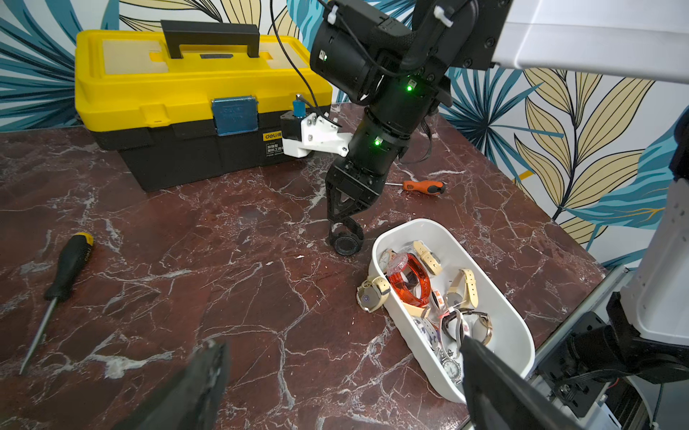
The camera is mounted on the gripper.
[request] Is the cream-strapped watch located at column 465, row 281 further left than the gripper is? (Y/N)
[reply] N.
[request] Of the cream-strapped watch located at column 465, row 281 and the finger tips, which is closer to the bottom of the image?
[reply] The finger tips.
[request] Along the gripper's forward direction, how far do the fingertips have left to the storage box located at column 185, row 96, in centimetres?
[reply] Roughly 30.6 cm.
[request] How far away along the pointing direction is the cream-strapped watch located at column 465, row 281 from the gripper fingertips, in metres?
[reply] Roughly 0.235 m.
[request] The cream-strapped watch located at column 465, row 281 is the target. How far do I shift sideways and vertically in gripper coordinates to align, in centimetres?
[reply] 19.4 cm to the right, 17.6 cm down.
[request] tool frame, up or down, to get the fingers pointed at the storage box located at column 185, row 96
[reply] Up.
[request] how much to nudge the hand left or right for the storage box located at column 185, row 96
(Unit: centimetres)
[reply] 22.0 cm to the left.
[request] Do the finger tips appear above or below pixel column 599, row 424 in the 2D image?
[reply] Above.
